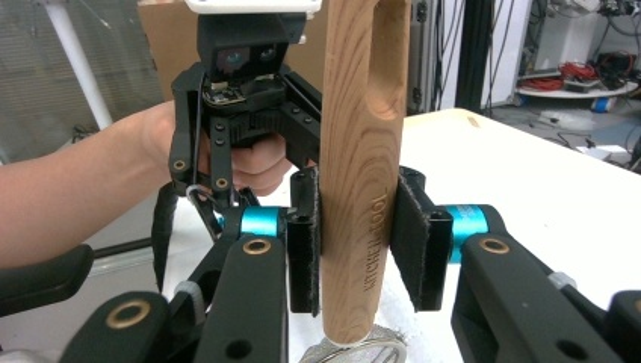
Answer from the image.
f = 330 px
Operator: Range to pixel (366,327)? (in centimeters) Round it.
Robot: ~12 centimeters.
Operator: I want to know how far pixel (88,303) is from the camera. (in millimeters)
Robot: ~1258 millimeters.
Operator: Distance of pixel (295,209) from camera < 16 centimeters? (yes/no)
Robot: Yes.
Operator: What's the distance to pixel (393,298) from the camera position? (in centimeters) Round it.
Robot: ~27 centimeters.
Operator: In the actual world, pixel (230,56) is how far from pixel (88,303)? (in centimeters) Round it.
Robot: ~147 centimeters.
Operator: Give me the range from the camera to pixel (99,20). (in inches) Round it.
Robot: ~75 inches.
